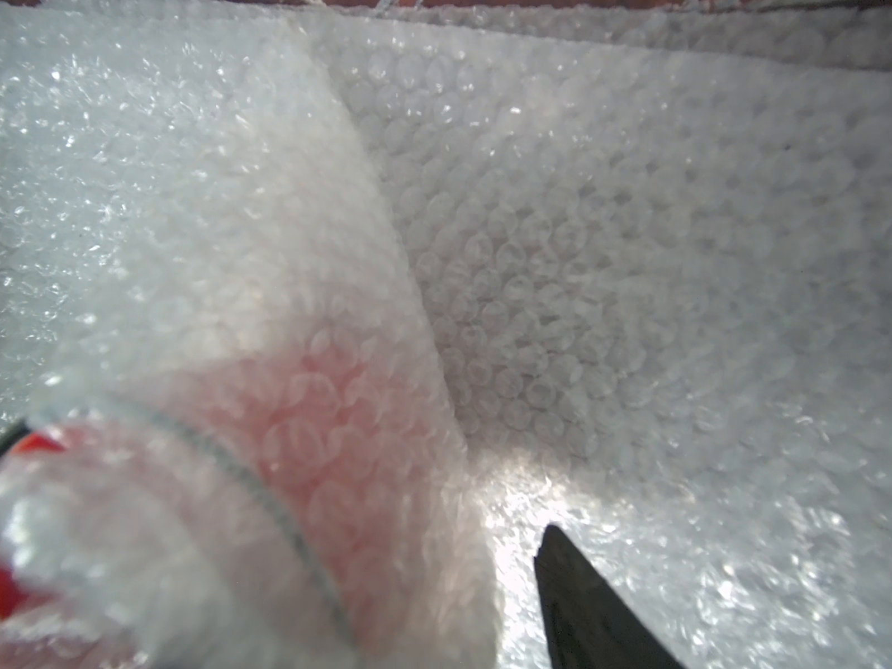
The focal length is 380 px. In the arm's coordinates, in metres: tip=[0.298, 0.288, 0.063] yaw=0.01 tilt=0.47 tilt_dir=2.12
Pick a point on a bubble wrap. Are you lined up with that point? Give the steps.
Bubble wrap: at (679, 233)
Where the gripper would land: (445, 477)
Gap right in the picture ≈ 0.070 m
Gap up in the picture ≈ 0.076 m
Picture right, in the arm's axes = (cos(yaw), sin(yaw)) = (cos(0.01), sin(0.01)) = (1.000, 0.010)
Picture up, in the arm's axes = (-sin(yaw), cos(yaw)) = (-0.010, 1.000)
Move = gap right × picture right + gap up × picture up = 0.070 × (1.000, 0.010) + 0.076 × (-0.010, 1.000) = (0.069, 0.077) m
Goal = tip + move = (0.298, 0.288) + (0.069, 0.077) = (0.367, 0.365) m
Length of the move = √(0.069² + 0.077²) = 0.103 m
Lined up (within 0.02 m)? 0.103 ≥ 0.02, so no
